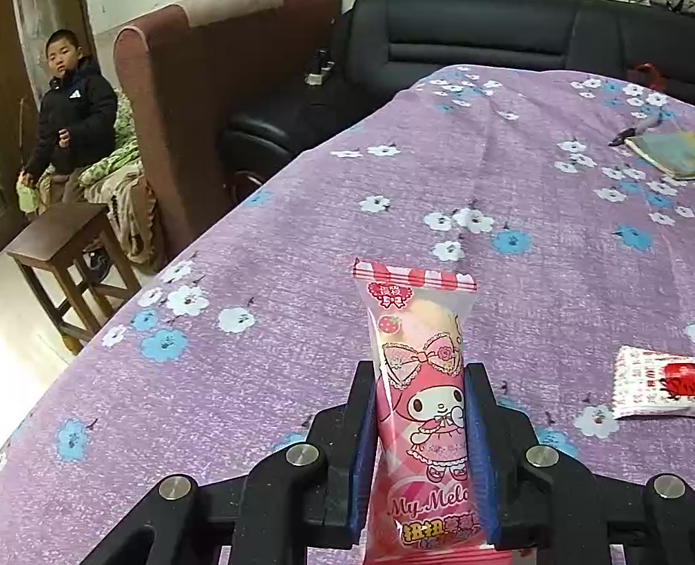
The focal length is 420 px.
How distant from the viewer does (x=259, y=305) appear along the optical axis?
233mm

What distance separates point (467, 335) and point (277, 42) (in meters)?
1.415

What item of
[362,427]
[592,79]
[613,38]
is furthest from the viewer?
[613,38]

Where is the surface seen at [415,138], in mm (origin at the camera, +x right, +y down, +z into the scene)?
(60, -132, 369)

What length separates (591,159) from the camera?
32.5 cm

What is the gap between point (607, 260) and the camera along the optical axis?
0.223 meters

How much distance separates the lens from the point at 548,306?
207mm

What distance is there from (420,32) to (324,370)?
1.428 m

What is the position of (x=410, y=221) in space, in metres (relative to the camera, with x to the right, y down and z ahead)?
(0.042, -0.040, 0.277)

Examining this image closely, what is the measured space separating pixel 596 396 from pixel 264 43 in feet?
4.709

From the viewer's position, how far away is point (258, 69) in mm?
1265

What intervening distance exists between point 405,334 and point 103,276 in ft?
5.583

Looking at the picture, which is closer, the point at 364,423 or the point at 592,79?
the point at 364,423

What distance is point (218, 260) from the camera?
26.2 cm

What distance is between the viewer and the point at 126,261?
1.280 meters

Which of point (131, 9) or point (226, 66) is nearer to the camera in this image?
point (226, 66)

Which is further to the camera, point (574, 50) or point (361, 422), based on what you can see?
point (574, 50)

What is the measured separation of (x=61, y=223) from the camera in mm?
1089

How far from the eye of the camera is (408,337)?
0.118 meters

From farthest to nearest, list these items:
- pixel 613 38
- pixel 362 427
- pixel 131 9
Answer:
pixel 131 9 > pixel 613 38 > pixel 362 427

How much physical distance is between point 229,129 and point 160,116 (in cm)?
24.4

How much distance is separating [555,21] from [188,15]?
44.40 inches

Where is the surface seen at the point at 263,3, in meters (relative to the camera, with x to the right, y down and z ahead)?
(-0.322, -0.921, 1.181)
